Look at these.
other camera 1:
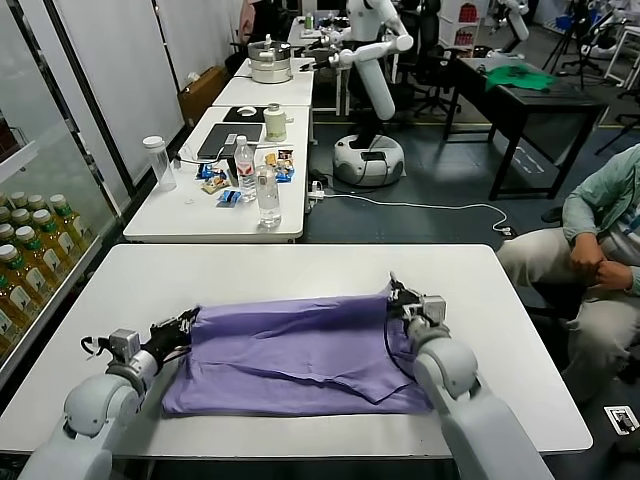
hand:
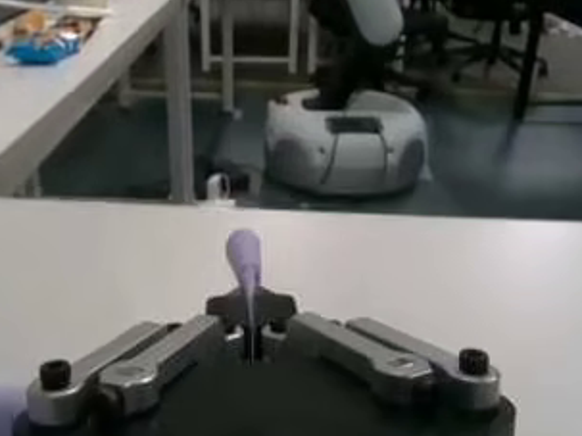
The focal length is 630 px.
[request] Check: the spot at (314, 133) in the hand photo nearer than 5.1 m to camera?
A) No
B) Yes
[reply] B) Yes
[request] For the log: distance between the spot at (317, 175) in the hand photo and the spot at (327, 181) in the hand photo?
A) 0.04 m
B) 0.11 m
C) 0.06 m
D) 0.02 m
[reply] A) 0.04 m
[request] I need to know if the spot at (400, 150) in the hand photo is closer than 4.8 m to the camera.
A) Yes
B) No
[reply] A) Yes
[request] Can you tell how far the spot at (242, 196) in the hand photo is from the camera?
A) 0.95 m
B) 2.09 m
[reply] B) 2.09 m
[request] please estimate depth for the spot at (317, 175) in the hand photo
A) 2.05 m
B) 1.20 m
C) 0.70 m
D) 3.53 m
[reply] A) 2.05 m
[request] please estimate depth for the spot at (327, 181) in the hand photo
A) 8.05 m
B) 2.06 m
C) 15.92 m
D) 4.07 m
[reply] B) 2.06 m
